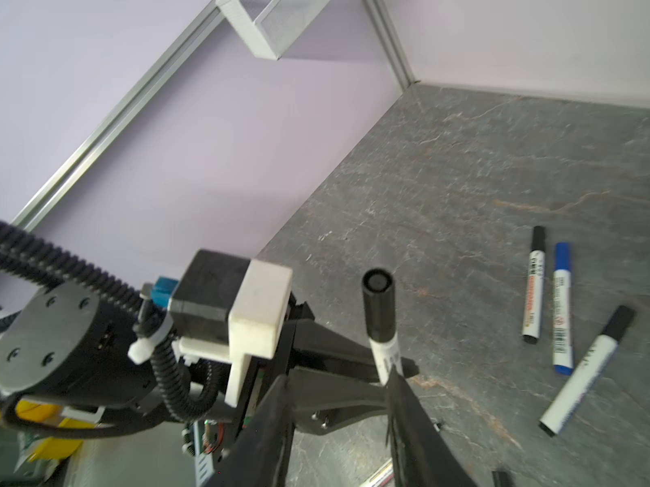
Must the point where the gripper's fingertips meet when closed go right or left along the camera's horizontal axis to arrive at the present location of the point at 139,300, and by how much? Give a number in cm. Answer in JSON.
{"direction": "left", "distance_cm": 9.0}

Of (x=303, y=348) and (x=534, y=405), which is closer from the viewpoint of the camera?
(x=303, y=348)

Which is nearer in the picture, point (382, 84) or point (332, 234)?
point (332, 234)

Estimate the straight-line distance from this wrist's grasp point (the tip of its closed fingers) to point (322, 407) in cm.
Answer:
7.6

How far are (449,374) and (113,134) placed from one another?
2.173ft

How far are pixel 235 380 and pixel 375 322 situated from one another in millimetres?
83

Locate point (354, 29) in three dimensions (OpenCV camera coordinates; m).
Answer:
(0.071, -0.470, 0.620)

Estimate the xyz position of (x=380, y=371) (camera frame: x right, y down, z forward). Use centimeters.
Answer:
(3.1, 6.5, 14.8)

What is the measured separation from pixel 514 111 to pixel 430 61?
260mm

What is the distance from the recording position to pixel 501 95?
48.8 centimetres

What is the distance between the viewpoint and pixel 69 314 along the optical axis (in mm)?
155

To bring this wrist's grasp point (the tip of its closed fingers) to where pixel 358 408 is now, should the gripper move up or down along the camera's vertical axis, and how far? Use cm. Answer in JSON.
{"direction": "down", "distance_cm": 5.5}

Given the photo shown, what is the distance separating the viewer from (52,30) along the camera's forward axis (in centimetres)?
44.8

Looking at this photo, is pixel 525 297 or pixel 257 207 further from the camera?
pixel 257 207

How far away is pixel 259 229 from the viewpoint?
0.743m

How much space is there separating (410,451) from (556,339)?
306 millimetres

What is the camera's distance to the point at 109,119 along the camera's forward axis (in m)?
0.508

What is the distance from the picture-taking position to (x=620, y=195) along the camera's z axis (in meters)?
0.302

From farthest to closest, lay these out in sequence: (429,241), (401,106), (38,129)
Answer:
(401,106)
(38,129)
(429,241)

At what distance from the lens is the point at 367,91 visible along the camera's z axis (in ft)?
2.278

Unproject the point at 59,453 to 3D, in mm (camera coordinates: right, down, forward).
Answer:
(-690, 512, 770)

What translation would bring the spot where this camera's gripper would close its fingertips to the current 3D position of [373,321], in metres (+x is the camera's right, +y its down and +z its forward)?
(0.016, -0.018, 0.016)

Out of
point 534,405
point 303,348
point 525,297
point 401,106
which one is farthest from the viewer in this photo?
point 401,106

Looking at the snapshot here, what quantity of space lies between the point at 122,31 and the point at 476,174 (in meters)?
0.642

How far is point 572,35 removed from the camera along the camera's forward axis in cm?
36.2

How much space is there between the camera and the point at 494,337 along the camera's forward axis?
0.316 metres

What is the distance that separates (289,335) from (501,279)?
0.973 ft
